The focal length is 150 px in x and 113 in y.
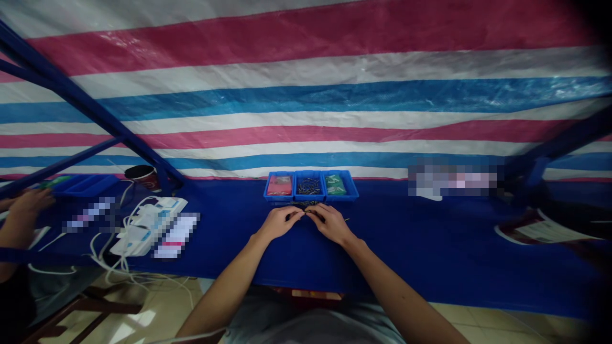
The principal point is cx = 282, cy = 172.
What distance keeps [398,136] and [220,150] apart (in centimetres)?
54.9

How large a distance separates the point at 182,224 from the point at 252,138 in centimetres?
41.7

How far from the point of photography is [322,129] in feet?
1.444

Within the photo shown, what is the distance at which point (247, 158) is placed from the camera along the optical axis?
549 mm

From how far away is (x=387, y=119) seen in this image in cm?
37.3

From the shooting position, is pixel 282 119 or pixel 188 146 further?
pixel 188 146

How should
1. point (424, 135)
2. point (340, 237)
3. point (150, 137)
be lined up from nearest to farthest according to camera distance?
point (340, 237) < point (424, 135) < point (150, 137)

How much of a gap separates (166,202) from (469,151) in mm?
967

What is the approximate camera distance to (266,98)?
14.96 inches

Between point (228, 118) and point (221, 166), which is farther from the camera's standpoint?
point (221, 166)

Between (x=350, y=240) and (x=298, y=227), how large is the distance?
0.131m

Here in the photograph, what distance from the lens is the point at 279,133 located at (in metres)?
0.474

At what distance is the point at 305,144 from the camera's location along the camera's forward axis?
0.504 metres

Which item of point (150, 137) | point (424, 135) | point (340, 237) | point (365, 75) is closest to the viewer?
point (365, 75)

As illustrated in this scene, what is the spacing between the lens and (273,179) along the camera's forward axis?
54.0 centimetres

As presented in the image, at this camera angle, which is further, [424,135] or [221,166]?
[221,166]

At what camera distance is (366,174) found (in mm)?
560

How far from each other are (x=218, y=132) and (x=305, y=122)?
0.267 meters

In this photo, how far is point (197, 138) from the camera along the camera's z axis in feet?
1.542

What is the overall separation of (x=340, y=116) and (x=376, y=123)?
9.5cm

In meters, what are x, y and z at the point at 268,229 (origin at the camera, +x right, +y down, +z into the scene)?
(-0.037, 0.195, 0.382)

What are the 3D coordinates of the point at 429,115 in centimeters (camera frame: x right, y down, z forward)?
(33.9, -17.3, 34.8)

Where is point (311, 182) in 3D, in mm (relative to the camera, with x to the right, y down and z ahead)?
(105, 55, 551)
